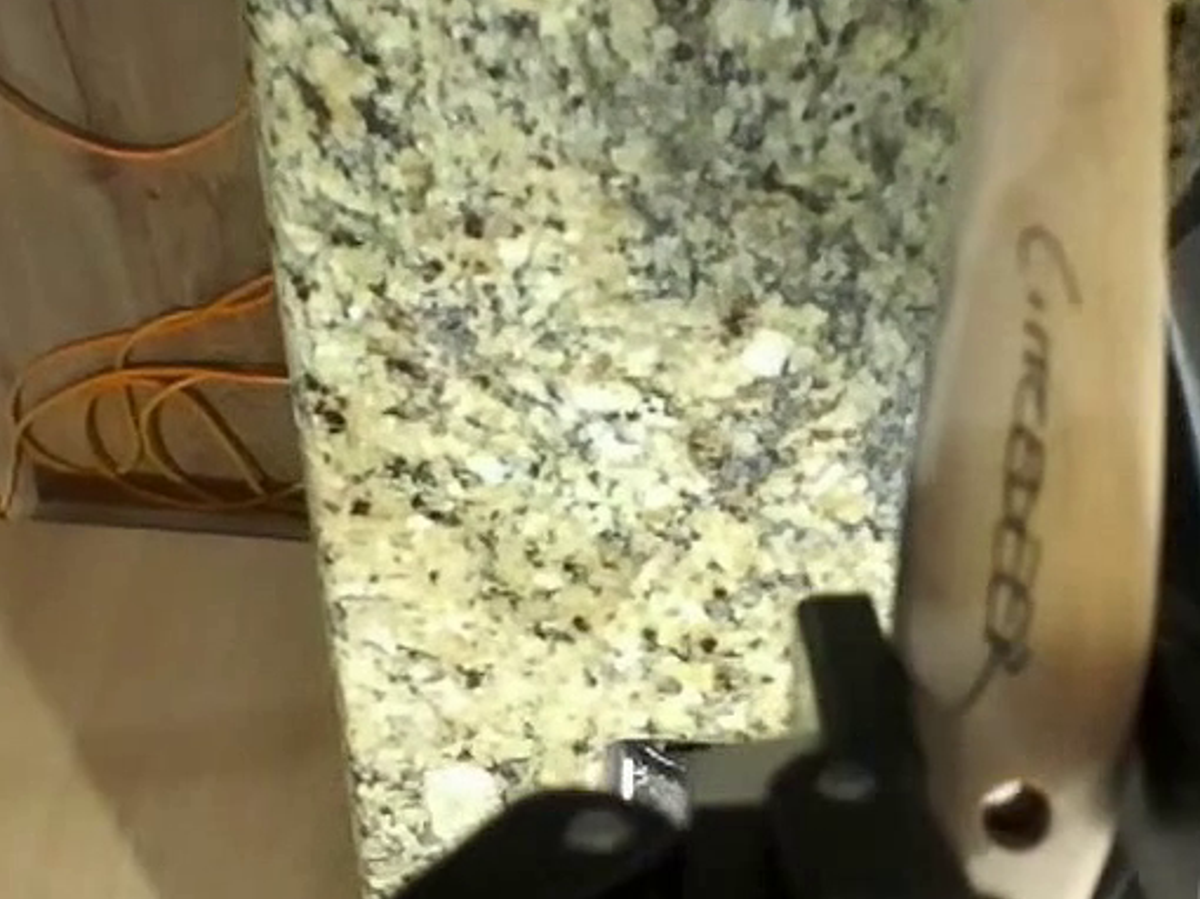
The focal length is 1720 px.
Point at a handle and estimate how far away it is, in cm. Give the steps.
Pixel: (1027, 563)
Opposite edges: (947, 313), (1163, 331)
Size in the image = √((1163 − 947)² + (331 − 313)²) = 217 px
Actual size ≈ 1.9 cm
Depth = focal length × actual size / size in the image = 1720 × 1.9 / 217 = 15.1 cm
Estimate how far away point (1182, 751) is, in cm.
14.4
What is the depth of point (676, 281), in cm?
45.8
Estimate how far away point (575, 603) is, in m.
0.558
